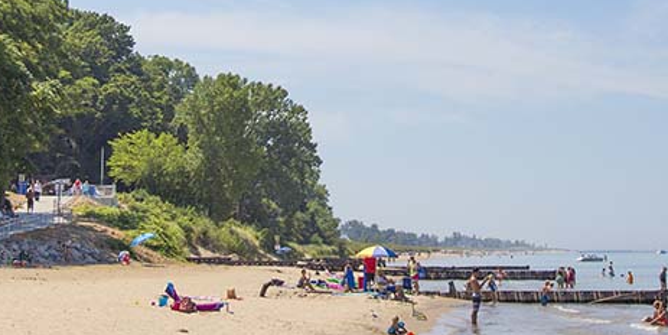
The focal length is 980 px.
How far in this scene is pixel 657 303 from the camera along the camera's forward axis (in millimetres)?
41554

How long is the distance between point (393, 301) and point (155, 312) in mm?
17357

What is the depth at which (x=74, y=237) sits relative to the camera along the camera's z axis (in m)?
49.3

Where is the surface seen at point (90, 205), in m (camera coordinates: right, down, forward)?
(-15.31, 2.35, 63.02)

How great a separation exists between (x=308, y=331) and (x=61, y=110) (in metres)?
28.8

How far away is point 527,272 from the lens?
78.9 meters

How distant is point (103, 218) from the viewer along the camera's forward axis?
5836 centimetres

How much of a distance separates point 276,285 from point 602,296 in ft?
61.8

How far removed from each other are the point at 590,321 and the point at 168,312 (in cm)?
2090

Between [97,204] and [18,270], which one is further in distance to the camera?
[97,204]

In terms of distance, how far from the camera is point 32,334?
2024cm

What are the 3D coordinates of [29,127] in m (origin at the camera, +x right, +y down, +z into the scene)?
(-14.28, -1.90, 46.92)

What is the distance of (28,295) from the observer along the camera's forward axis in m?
28.8

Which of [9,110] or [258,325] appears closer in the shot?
[258,325]

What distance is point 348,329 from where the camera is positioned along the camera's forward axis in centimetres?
3094

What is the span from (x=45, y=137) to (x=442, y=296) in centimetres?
2232

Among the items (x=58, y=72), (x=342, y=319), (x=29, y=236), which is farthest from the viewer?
(x=58, y=72)

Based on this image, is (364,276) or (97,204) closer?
(364,276)

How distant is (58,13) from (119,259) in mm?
20253

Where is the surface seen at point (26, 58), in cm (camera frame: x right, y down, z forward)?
(-1478, -528, 4788)

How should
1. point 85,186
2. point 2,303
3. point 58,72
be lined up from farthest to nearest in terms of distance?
point 85,186, point 58,72, point 2,303

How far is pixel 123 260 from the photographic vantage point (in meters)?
48.5

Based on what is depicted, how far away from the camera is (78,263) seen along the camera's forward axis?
1827 inches
